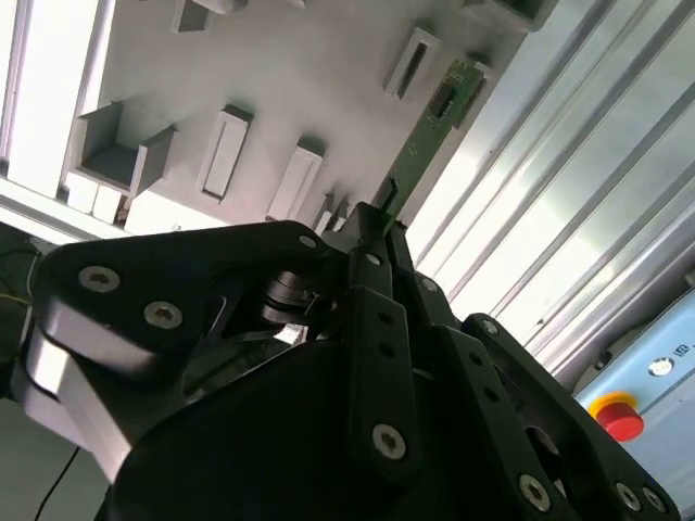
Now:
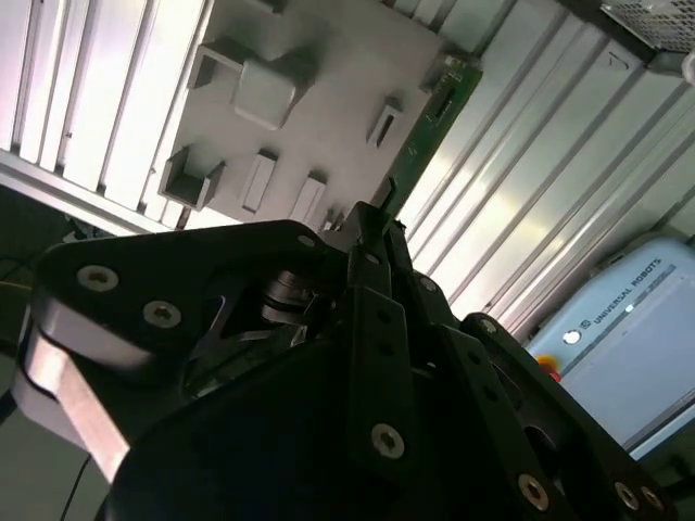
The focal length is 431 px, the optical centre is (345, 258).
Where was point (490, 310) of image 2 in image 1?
[541, 330]
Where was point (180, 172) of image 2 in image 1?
[110, 140]
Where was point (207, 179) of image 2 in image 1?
[144, 148]
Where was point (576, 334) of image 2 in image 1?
[666, 363]
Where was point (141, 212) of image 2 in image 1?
[63, 200]
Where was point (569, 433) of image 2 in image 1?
on the gripper
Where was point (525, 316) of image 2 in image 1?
[586, 337]
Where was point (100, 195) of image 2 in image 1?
[3, 178]
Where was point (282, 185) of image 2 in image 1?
[260, 158]
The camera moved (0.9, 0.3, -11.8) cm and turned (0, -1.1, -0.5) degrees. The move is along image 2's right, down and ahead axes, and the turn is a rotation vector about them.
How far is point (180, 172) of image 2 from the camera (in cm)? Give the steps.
Same point in image 1: (110, 140)
Lens distortion: small
Without the rotation = (110, 140) rotated by (0, 1.1, 0.5) degrees = (122, 139)
Parallax in x = 122 − 180 = -58 px
Pixels from centre = 122 − 345 = -223 px
Depth = (focal length × move right − pixels from centre × move ahead) / parallax = (431 × 0.9 − (-223) × (-11.8)) / (-58) = (387.9 − 2631.4) / (-58) = -2243.5 / (-58) = 38.7 cm
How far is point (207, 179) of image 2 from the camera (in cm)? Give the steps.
Same point in image 1: (144, 148)
Lens distortion: small
Without the rotation = (144, 148) rotated by (0, 1.1, 0.5) degrees = (155, 147)
Parallax in x = 155 − 207 = -52 px
Pixels from centre = 155 − 345 = -190 px
Depth = (focal length × move right − pixels from centre × move ahead) / parallax = (431 × 0.9 − (-190) × (-11.8)) / (-52) = (387.9 − 2242) / (-52) = -1854.1 / (-52) = 35.7 cm
